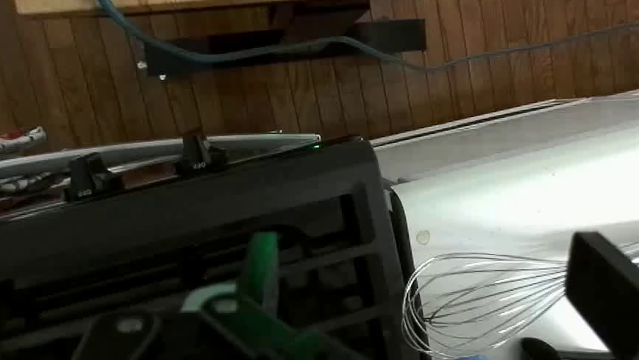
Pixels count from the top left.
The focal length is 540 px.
[request] Depth of the knob at 201,156 from the viewer in inches? Round it.
[reply] The camera is 19 inches from the knob at 201,156.
[request] I'd like the distance from the camera to point 304,263. (in inches) Round it.
[reply] 16 inches or so.
[request] Depth estimate for point 233,84, please. (in inches) Round it.
[reply] Approximately 52 inches.
[request] How far away does point 307,219 sit from the point where this was shot in inches? Round it.
[reply] Depth: 17 inches.
[request] Tell me the distance from the camera to point 37,164. (in inches) Round it.
[reply] Maybe 22 inches.
